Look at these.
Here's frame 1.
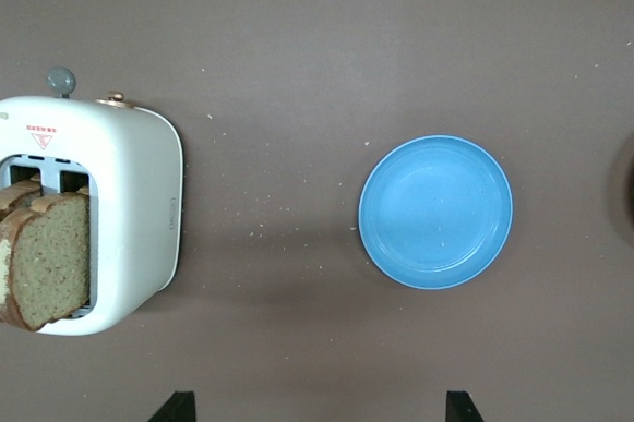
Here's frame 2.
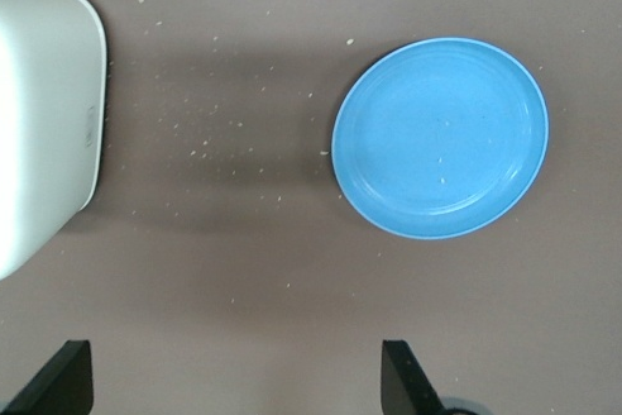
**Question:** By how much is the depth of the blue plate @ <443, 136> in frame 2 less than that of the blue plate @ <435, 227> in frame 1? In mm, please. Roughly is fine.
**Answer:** 87 millimetres

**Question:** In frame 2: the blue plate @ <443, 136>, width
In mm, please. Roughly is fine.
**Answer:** 201 millimetres

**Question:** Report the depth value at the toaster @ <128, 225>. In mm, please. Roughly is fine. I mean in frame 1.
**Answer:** 396 millimetres

